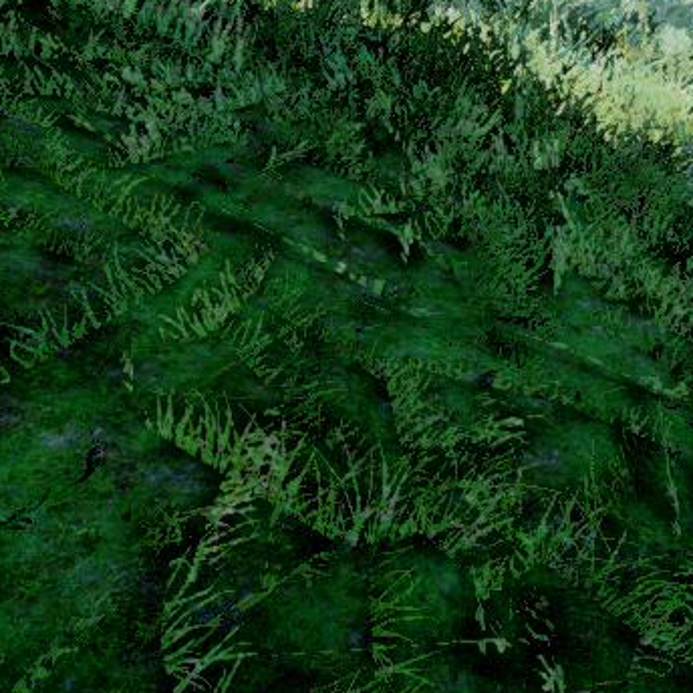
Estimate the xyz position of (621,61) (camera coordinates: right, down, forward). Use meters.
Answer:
(4.54, -4.69, 9.64)

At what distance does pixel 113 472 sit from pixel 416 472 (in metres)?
1.34

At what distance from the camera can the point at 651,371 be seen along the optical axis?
4.36m

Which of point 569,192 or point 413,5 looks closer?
point 569,192

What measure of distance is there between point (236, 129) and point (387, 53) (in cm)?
298

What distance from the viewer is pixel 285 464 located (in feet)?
10.1

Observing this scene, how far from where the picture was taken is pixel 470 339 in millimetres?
4074

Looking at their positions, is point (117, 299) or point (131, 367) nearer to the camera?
point (131, 367)

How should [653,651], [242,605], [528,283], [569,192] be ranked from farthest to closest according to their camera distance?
[569,192]
[528,283]
[653,651]
[242,605]

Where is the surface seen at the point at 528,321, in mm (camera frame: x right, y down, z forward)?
(1264, -196, 4391)

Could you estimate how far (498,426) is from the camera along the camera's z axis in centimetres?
350

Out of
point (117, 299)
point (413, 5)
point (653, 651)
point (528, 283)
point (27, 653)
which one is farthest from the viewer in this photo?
point (413, 5)

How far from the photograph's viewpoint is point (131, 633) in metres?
2.44

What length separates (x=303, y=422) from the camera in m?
3.11

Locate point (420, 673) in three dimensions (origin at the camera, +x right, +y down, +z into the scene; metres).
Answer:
(0.28, 1.15, 2.59)

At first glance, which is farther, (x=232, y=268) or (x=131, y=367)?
(x=232, y=268)

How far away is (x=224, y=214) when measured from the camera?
14.2ft

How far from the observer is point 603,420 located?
151 inches

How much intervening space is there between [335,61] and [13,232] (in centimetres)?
430

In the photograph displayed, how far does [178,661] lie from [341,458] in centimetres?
107

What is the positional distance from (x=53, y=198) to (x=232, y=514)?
7.69ft

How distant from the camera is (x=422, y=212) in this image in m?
4.89

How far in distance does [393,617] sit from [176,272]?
2131 mm
